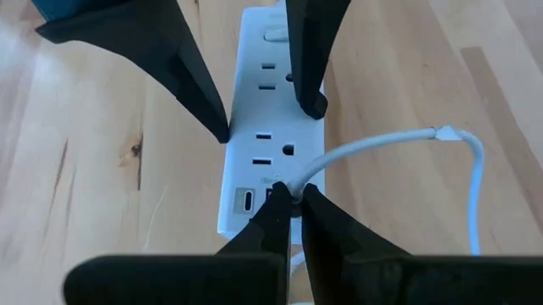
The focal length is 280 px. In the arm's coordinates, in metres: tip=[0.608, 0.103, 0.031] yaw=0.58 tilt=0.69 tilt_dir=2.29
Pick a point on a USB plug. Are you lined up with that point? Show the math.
USB plug: pixel (296, 191)
Spot straight below the gripper: (298, 207)
Gap right in the picture ≈ 0.001 m
Gap up in the picture ≈ -0.001 m
Picture right, in the arm's axes = (cos(yaw), sin(yaw)) = (cos(0.58), sin(0.58)) = (0.836, 0.548)
Picture up, in the arm's axes = (-sin(yaw), cos(yaw)) = (-0.548, 0.836)
Move = gap right × picture right + gap up × picture up = 0.001 × (0.836, 0.548) + (-0.001) × (-0.548, 0.836) = (0.001, 0.000) m
New position = tip + move = (0.608, 0.103) + (0.001, 0.000) = (0.609, 0.103) m
Distance to move = √(0.001² + 0.000²) = 0.001 m
Lined up (within 0.02 m)? 0.001 < 0.02, so yes
